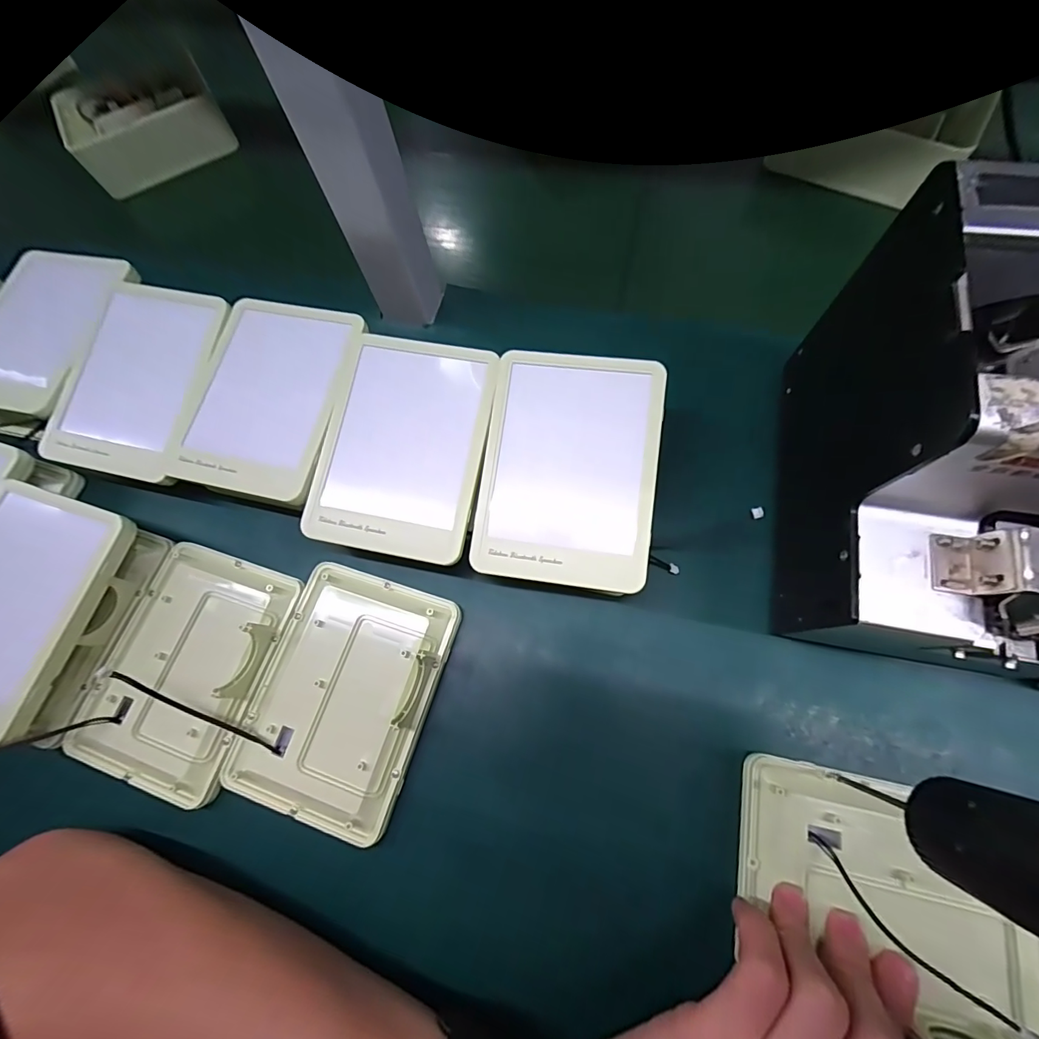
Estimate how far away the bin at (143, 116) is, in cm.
46.3
